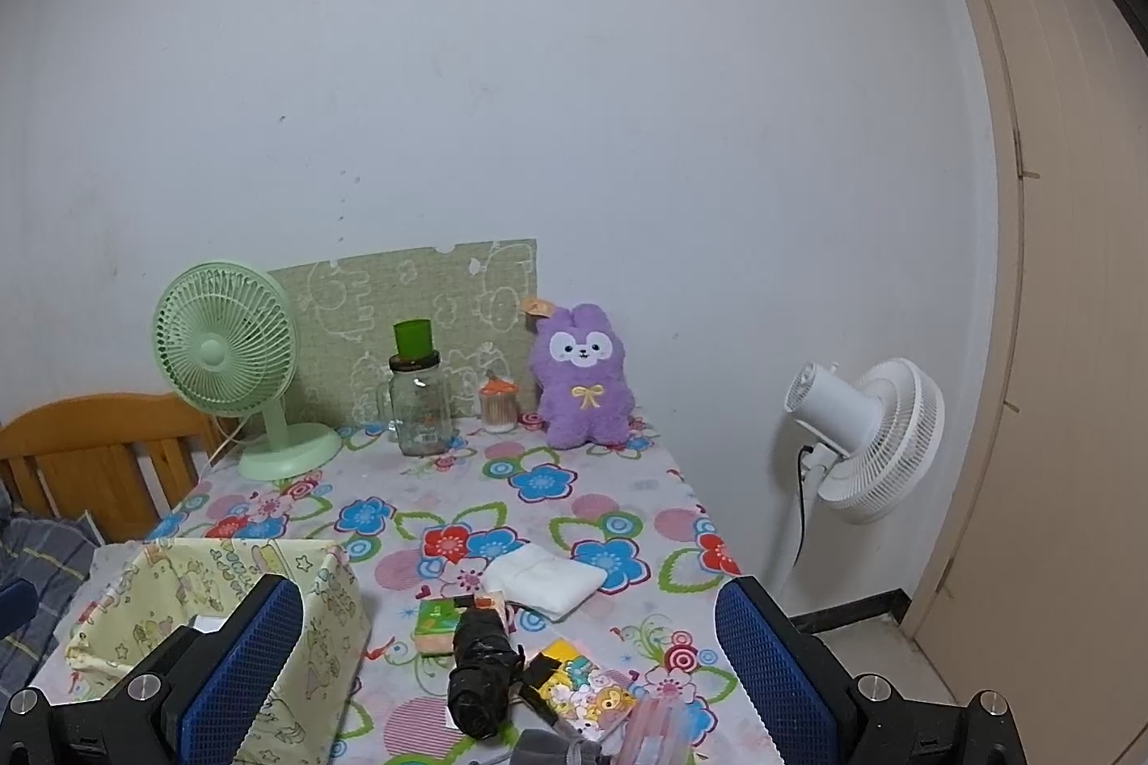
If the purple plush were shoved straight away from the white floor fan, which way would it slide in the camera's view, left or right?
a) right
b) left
b
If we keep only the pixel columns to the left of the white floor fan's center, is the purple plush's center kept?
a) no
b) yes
b
